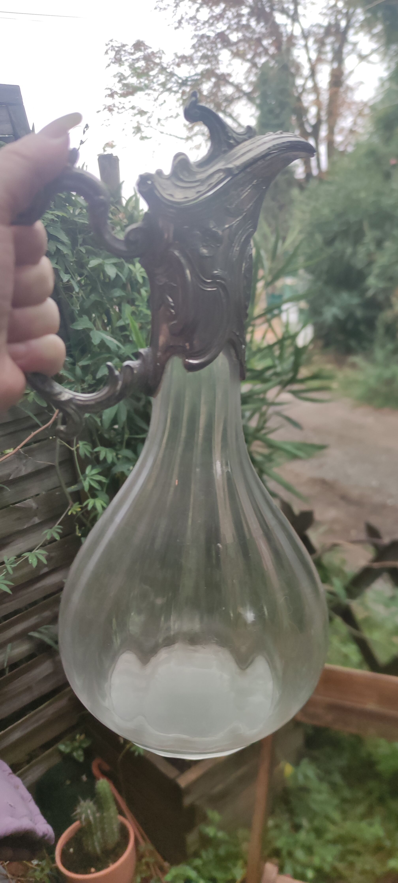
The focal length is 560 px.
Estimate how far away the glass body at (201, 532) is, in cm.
27.5
